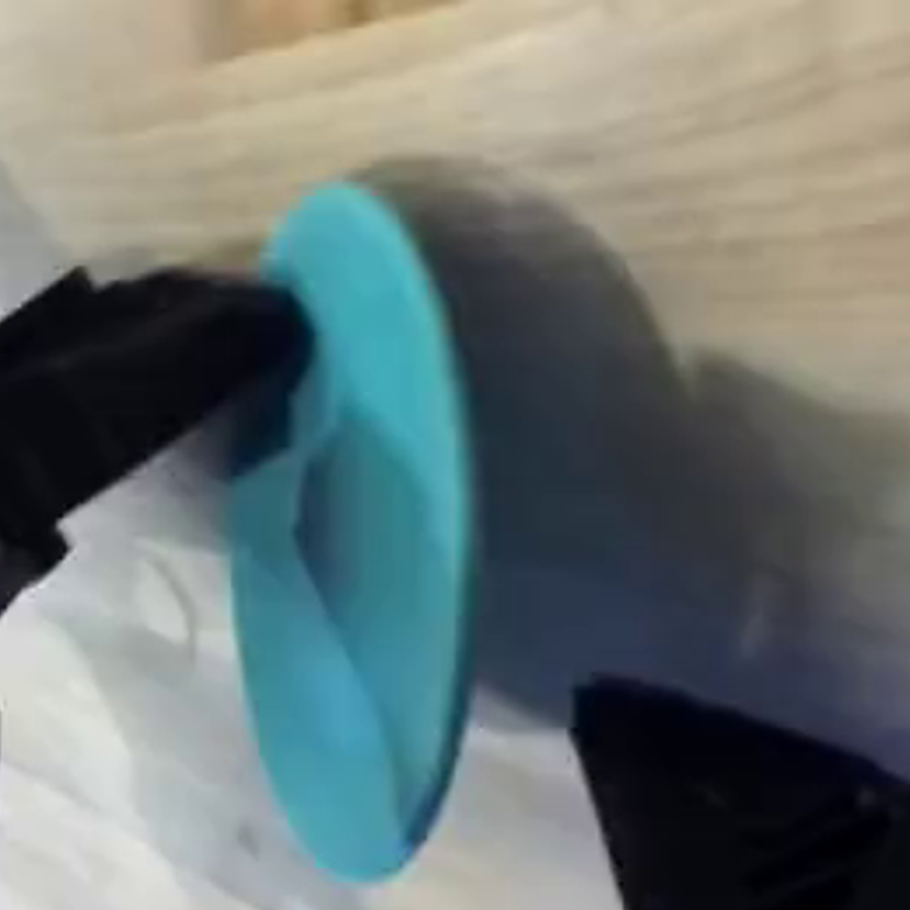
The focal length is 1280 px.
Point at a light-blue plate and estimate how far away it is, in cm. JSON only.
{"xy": [355, 495], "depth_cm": 21.3}
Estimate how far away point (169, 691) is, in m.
0.364
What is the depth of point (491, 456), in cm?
21.9
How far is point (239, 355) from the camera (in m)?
0.221
